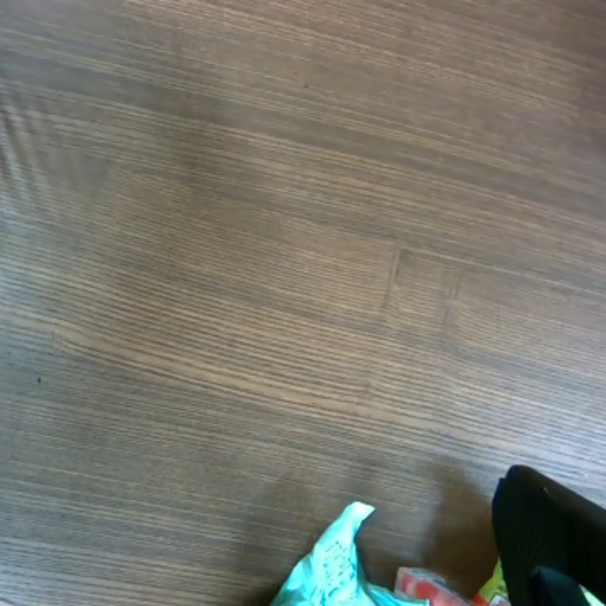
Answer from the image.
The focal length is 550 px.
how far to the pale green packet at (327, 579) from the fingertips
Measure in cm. ~18.8 cm.
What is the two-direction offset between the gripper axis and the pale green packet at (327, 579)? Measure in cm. Right: 4.7 cm, down: 15.2 cm.
